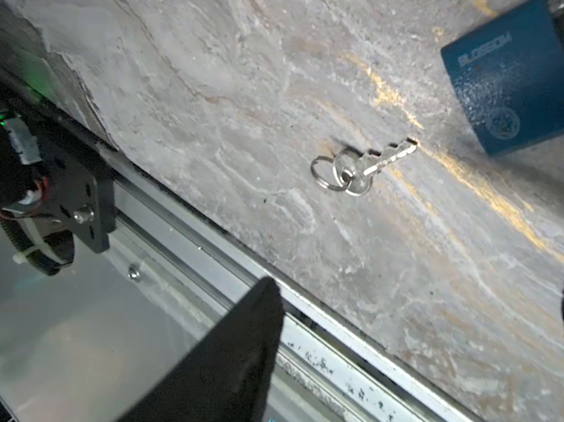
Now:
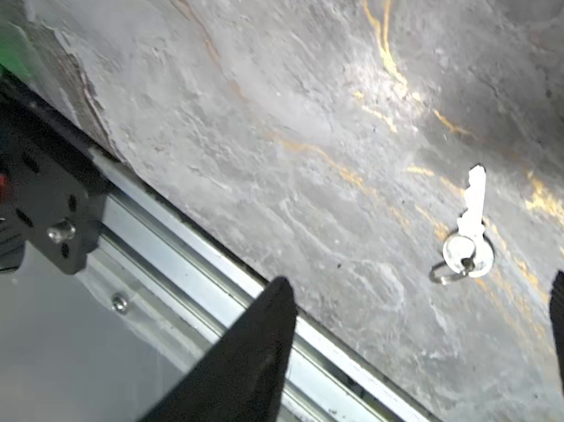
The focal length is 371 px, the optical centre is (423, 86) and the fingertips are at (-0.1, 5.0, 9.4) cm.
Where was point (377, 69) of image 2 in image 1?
[247, 13]
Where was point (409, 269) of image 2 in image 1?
[311, 189]
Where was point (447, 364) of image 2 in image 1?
[359, 276]
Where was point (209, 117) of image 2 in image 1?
[158, 93]
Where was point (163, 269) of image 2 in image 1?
[159, 238]
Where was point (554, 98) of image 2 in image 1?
out of view
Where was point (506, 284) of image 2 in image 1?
[380, 184]
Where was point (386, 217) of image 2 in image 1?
[284, 145]
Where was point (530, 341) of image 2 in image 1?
[412, 236]
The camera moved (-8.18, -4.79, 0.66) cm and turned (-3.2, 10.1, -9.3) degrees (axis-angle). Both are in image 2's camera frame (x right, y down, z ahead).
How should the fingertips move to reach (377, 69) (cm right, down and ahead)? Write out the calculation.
Match in image 1: (247, 13)
Lens distortion: small
With the camera's turn undone = (247, 13) rotated by (3.2, -10.1, 9.3) degrees = (174, -55)
Disparity in x = 174 - 377 = -203 px
Pixels from centre = 174 - 423 = -249 px
Depth = (focal length * move right - pixels from centre * move ahead) / disparity = (371 * (-8.18) - (-249) * 0.66) / (-203) = (-3034.78 - (-164.34)) / (-203) = -2870.44 / (-203) = 14.1 cm
Right of the camera = (x - centre x) * depth / focal length = (377 - 423) * 14.1 / 371 = -1.7 cm
Down from the camera = (y - centre y) * depth / focal length = (69 - 86) * 14.1 / 371 = -0.6 cm
Offset = (right, down, depth) - fingertips = (-1.7, -0.6, 14.1) - (-0.1, 5.0, 9.4) = (-1.6, -5.6, 4.7) cm
Between the fingers? no
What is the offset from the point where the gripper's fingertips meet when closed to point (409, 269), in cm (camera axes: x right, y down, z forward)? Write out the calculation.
Match in image 1: (311, 189)
Lens distortion: small
With the camera's turn undone = (311, 189) rotated by (3.2, -10.1, 9.3) degrees = (222, 148)
Disparity in x = 222 - 409 = -187 px
Pixels from centre = 222 - 423 = -201 px
Depth = (focal length * move right - pixels from centre * move ahead) / disparity = (371 * (-8.18) - (-201) * 0.66) / (-187) = (-3034.78 - (-132.66)) / (-187) = -2902.12 / (-187) = 15.5 cm
Right of the camera: about -0.6 cm
Down from the camera: about 7.2 cm
Offset = (right, down, depth) - fingertips = (-0.6, 7.2, 15.5) - (-0.1, 5.0, 9.4) = (-0.5, 2.2, 6.1) cm
Between the fingers? no
